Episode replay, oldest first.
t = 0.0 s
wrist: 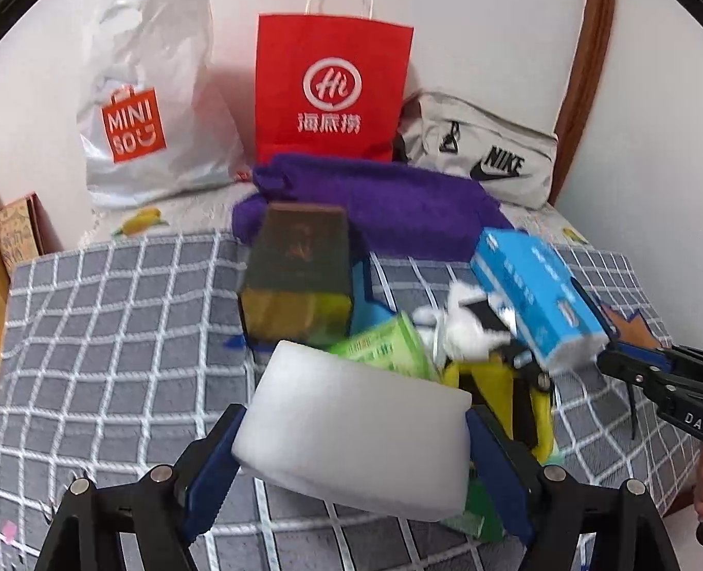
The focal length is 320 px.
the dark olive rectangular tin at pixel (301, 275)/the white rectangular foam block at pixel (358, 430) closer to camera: The white rectangular foam block.
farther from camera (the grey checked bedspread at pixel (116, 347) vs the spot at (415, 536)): The grey checked bedspread at pixel (116, 347).
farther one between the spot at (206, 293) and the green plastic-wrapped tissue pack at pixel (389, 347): The spot at (206, 293).
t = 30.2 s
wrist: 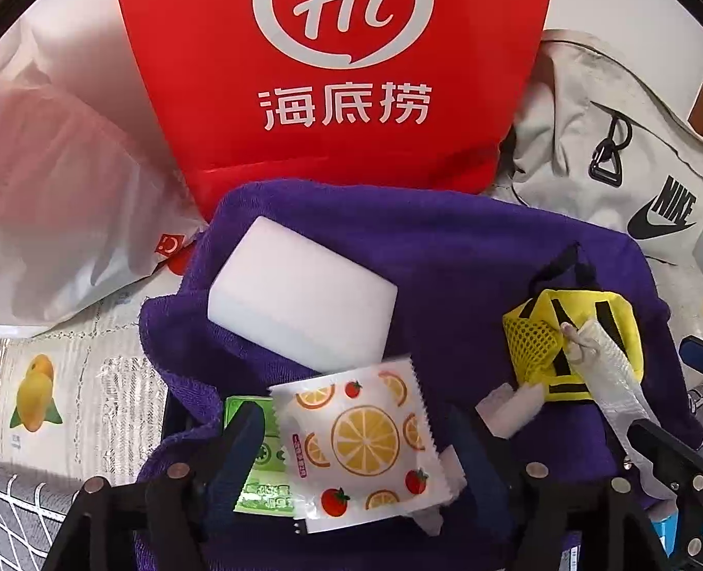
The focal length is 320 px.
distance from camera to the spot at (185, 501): 2.2 inches.
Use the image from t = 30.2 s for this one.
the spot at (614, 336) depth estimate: 6.0 inches.
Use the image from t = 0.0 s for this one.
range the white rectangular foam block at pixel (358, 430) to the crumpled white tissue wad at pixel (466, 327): 5.1 inches.
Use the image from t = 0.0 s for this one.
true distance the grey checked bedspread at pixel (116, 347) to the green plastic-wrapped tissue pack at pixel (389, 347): 9.0 inches.
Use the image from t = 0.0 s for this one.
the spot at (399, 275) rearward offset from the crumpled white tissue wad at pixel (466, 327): 5.0 inches.
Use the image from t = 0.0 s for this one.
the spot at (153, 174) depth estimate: 14.1 inches.
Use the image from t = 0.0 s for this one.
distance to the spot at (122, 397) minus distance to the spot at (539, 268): -3.7 inches.
